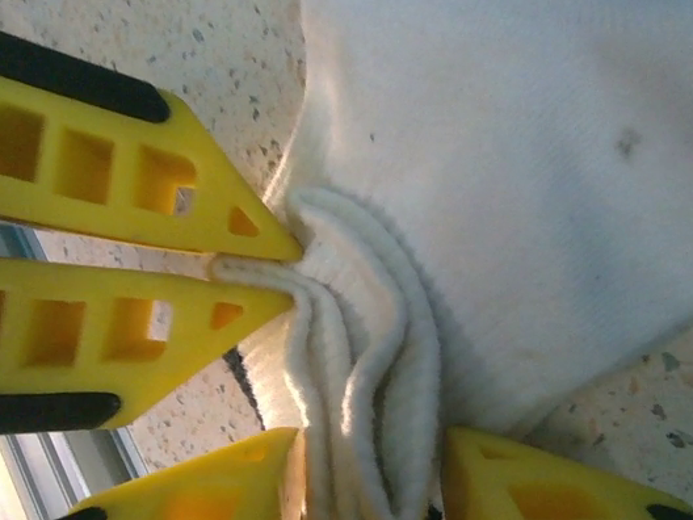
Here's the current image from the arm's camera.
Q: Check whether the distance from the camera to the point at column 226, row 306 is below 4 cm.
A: No.
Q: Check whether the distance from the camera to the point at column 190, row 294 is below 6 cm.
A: No.
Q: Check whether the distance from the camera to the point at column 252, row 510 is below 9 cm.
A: Yes.
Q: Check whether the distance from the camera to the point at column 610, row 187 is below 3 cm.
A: No.
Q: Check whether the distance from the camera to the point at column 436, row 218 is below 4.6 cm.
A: No.
